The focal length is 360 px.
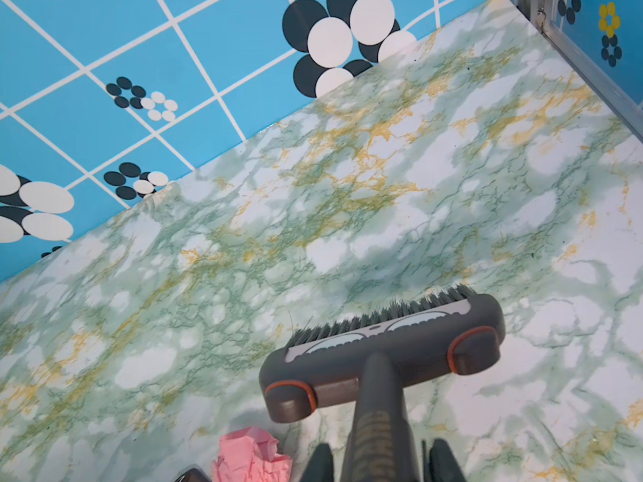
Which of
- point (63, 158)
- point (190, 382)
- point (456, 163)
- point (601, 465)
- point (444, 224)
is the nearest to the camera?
point (601, 465)

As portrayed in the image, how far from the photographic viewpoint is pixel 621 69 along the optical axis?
0.35 m

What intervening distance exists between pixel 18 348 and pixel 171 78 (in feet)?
1.33

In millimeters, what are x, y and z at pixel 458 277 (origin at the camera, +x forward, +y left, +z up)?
(308, -125, -31)

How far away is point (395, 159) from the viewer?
0.40 m

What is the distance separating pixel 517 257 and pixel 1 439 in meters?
0.62

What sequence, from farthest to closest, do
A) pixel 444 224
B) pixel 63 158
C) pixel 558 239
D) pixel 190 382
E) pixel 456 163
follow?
pixel 63 158
pixel 190 382
pixel 456 163
pixel 444 224
pixel 558 239

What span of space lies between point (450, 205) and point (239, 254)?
248mm

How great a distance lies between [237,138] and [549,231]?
410mm

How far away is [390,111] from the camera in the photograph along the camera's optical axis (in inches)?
16.91

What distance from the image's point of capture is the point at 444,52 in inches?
17.02

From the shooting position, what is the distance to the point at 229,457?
300 mm

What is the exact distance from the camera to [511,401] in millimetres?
251

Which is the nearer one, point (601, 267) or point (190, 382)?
point (601, 267)

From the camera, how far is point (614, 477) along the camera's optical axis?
0.21 m

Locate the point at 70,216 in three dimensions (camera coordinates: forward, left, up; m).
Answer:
(0.576, 0.353, 0.031)

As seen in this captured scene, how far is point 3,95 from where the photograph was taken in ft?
1.45

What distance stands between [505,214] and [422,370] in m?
0.21

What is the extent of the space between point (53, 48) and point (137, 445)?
38.8 centimetres

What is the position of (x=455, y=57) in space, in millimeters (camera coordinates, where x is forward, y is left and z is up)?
(419, -163, 206)

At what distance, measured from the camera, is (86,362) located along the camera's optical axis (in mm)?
480

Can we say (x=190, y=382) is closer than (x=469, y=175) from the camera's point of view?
No

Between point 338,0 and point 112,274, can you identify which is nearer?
point 338,0
